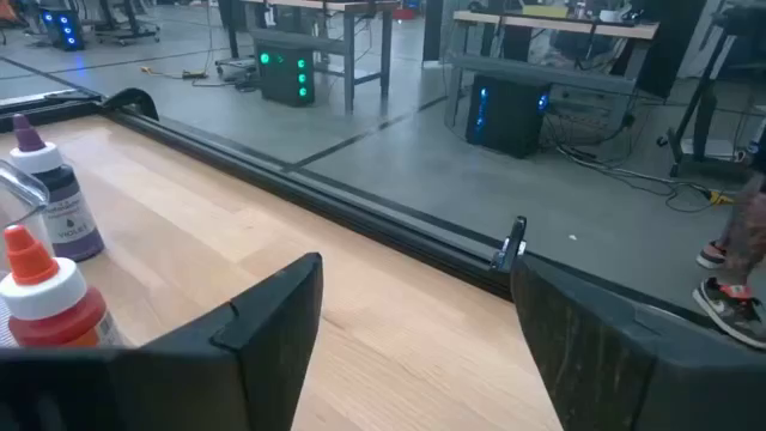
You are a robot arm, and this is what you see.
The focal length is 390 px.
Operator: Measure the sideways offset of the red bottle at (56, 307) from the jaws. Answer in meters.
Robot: 0.155 m to the left
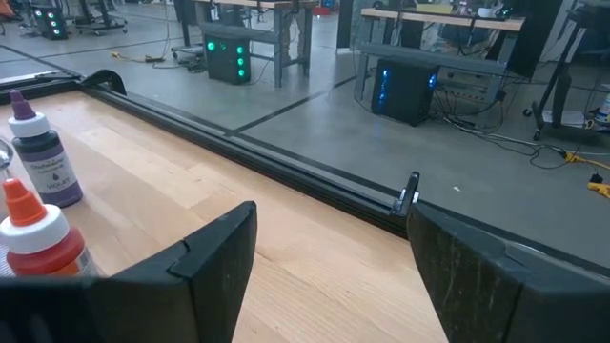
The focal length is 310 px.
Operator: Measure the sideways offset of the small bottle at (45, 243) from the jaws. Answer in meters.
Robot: 0.155 m to the left
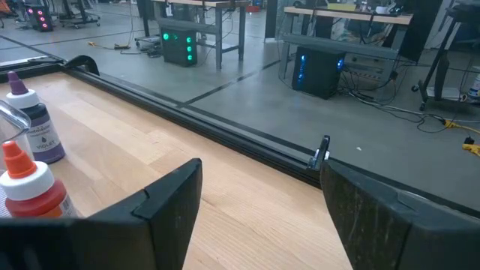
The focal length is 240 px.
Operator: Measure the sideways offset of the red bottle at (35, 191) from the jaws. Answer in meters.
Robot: 0.155 m to the left
